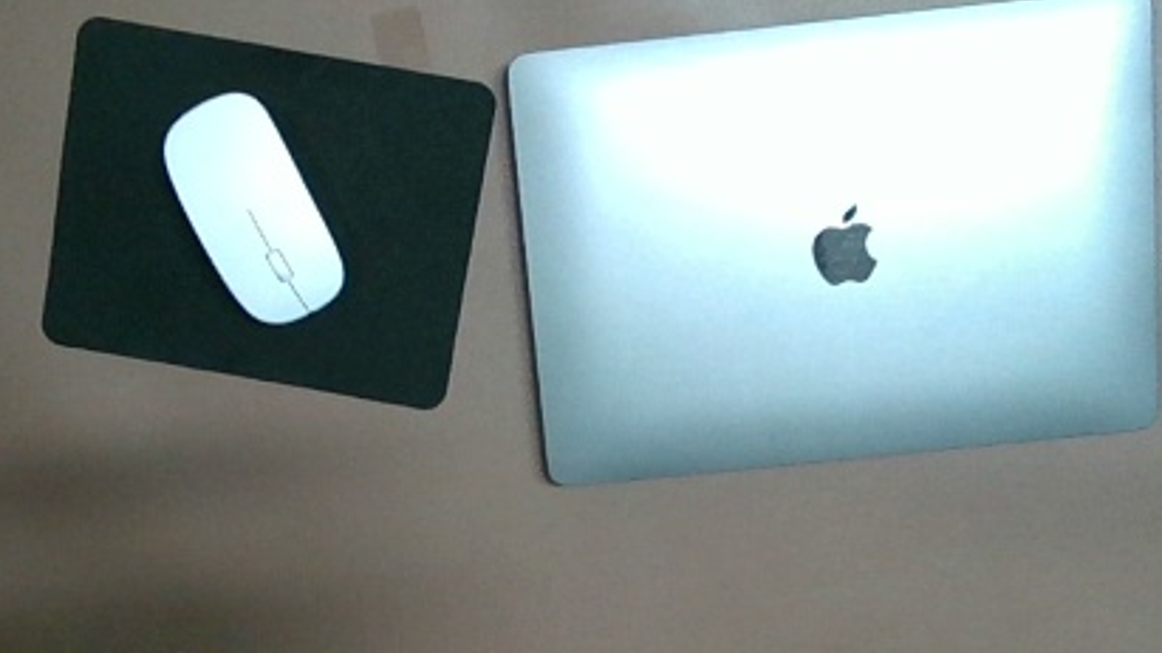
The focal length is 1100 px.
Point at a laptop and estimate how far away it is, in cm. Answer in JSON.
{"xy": [852, 238], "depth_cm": 52.4}
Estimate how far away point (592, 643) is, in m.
0.57
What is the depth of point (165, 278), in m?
0.54
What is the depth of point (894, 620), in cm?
55.9
